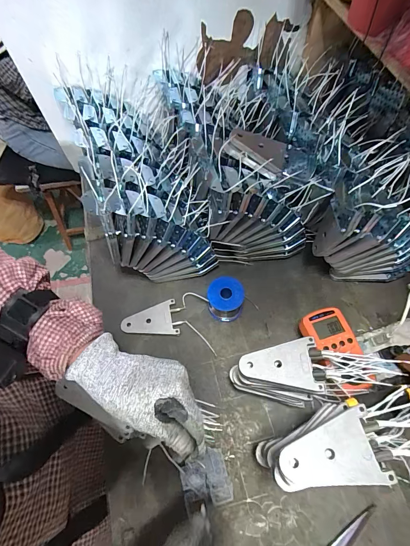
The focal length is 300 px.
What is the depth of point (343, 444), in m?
0.290
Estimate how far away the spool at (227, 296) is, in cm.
54.8
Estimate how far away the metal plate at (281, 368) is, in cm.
39.4
